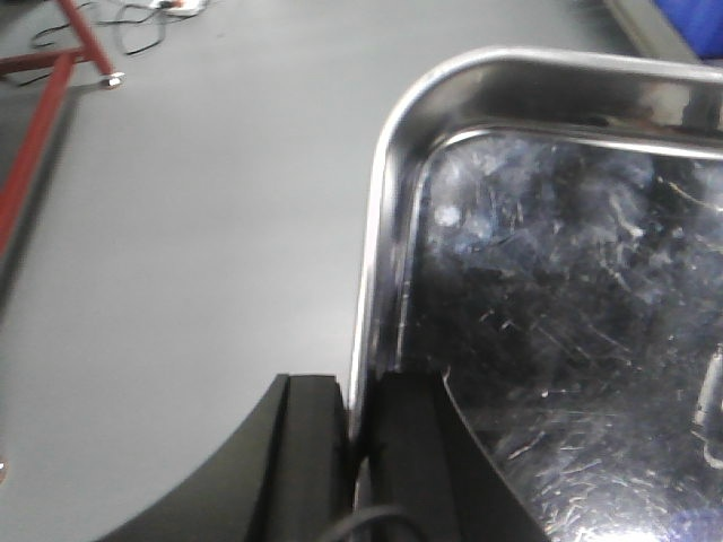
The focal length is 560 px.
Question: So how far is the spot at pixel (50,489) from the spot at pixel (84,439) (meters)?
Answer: 0.12 metres

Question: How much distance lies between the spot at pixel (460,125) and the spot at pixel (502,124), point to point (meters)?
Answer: 0.01 metres

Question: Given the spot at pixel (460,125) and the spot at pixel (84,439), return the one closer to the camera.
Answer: the spot at pixel (460,125)

